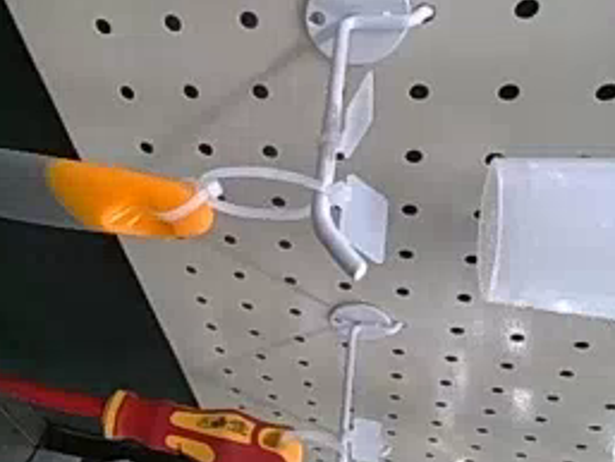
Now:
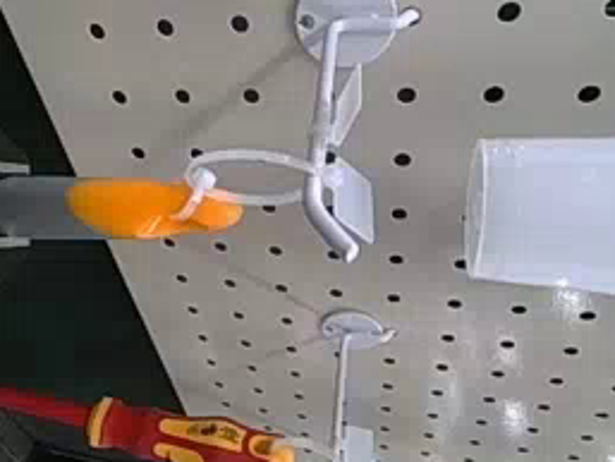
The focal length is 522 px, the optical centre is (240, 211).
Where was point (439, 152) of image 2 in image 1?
[451, 149]
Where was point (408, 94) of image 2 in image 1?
[420, 91]
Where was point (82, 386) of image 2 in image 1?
[94, 370]
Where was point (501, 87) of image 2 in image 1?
[516, 85]
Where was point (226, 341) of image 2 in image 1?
[234, 330]
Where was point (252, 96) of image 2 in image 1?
[261, 92]
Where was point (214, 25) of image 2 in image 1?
[222, 20]
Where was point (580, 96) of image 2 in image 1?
[598, 94]
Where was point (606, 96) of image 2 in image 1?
out of view
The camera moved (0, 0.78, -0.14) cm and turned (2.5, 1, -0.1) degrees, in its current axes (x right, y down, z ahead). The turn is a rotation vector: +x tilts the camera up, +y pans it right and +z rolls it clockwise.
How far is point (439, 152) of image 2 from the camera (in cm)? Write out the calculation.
Match in image 1: (451, 149)
Lens distortion: small
Without the rotation = (451, 149) rotated by (-2.5, -1, 0.1) degrees = (440, 173)
Shift in y = 173 − 152 = 21 px
Pixels from centre = 173 − 211 = -38 px
Depth = (focal length × move down − pixels from centre × move ahead) ÷ shift = (522 × 0.78 − (-38) × (-0.14)) ÷ 21 = (407.16 − 5.32) ÷ 21 = 401.84 ÷ 21 = 19.1 cm
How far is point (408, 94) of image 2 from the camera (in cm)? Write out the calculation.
Match in image 1: (420, 91)
Lens distortion: small
Without the rotation = (420, 91) rotated by (-2.5, -1, 0.1) degrees = (408, 116)
Shift in y = 116 − 94 = 22 px
Pixels from centre = 116 − 211 = -95 px
Depth = (focal length × move down − pixels from centre × move ahead) ÷ shift = (522 × 0.78 − (-95) × (-0.14)) ÷ 22 = (407.16 − 13.3) ÷ 22 = 393.86 ÷ 22 = 17.9 cm
